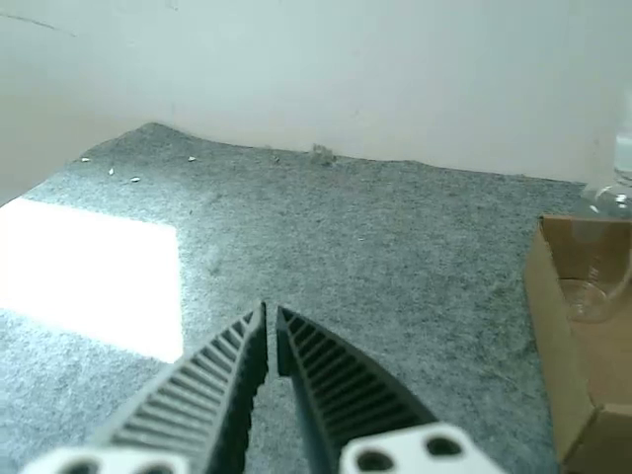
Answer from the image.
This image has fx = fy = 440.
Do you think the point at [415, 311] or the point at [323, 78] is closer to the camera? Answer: point at [415, 311]
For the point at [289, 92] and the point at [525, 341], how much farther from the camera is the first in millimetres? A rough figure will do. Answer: 258
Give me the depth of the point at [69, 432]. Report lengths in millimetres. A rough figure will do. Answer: 306
